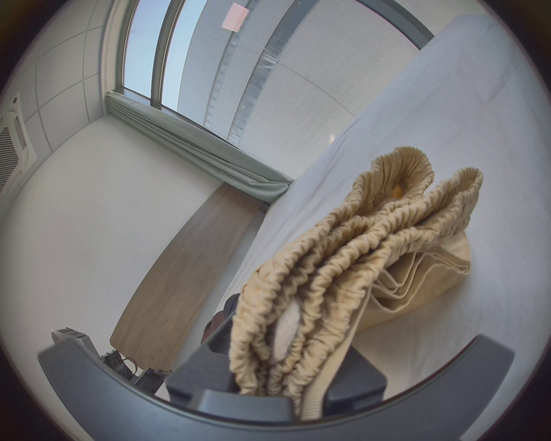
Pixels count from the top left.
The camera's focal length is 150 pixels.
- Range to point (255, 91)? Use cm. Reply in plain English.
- About 80.4 cm from the camera.
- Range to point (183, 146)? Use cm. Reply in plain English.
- About 105.5 cm from the camera.
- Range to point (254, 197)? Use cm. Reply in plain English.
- About 122.7 cm from the camera.
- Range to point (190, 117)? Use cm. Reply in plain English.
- About 105.2 cm from the camera.
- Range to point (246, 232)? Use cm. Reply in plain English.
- About 113.5 cm from the camera.
